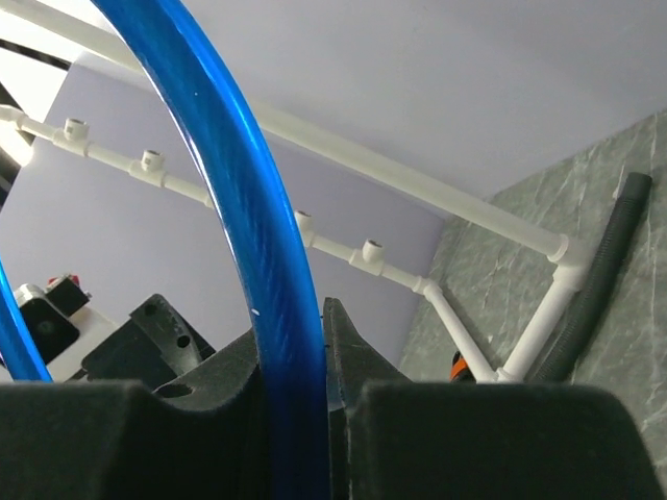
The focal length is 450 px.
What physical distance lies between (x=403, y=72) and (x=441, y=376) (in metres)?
0.477

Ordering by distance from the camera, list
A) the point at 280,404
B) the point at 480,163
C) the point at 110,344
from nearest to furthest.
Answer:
the point at 280,404
the point at 110,344
the point at 480,163

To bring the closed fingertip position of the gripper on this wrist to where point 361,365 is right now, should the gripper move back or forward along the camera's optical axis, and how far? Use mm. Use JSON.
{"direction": "back", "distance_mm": 63}

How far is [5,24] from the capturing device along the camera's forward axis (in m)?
0.894

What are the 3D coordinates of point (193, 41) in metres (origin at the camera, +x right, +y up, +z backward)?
(-0.025, 0.037, -0.079)

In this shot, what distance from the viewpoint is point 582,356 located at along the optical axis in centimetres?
46.8

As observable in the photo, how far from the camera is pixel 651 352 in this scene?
393 millimetres

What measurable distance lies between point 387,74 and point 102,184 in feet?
2.063

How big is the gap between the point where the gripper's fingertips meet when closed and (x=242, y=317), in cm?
80.6

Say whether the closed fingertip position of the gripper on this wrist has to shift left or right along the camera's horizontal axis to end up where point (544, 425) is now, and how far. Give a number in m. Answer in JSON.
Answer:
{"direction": "right", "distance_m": 0.023}

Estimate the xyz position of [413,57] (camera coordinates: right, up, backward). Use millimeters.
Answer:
(104, 251, -589)

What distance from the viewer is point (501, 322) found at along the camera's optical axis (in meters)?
0.639

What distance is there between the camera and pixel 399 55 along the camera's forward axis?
595mm

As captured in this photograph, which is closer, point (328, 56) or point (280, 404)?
point (280, 404)

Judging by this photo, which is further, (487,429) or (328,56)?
(328,56)

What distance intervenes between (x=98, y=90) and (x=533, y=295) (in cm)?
92.8

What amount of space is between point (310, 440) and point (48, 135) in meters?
0.936

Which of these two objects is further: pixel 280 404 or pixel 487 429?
pixel 280 404

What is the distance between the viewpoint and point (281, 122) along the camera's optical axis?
0.455m

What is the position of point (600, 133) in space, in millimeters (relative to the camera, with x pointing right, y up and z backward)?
(340, 148, -577)

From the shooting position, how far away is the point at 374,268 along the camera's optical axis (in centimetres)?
86.1

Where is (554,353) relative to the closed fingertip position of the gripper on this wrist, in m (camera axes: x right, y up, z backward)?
(0.244, -0.092, -0.335)

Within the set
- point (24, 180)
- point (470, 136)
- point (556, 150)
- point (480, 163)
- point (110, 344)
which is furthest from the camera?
point (24, 180)

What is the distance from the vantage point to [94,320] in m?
0.284

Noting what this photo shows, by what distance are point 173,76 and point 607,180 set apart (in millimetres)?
585

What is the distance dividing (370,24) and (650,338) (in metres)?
0.457

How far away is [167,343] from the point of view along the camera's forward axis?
0.868 feet
